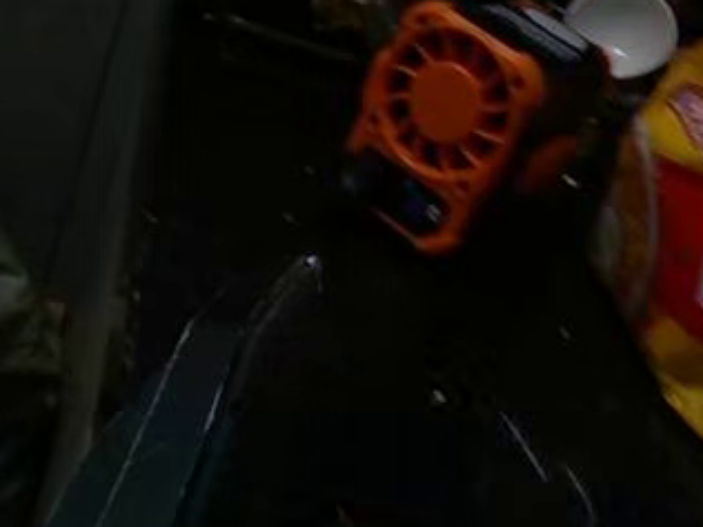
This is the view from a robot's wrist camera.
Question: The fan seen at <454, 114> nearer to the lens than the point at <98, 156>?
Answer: yes

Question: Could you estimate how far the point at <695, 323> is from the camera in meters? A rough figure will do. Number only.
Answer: 0.30

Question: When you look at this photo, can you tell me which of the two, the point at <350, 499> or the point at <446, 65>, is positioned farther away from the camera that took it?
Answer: point at <446, 65>

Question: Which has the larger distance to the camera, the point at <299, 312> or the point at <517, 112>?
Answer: point at <517, 112>

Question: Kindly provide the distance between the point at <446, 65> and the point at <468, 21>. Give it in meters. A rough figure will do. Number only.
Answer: 0.02

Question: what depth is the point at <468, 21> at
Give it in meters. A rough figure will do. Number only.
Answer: 0.30

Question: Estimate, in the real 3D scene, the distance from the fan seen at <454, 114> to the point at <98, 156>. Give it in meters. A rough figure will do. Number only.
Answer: 0.81

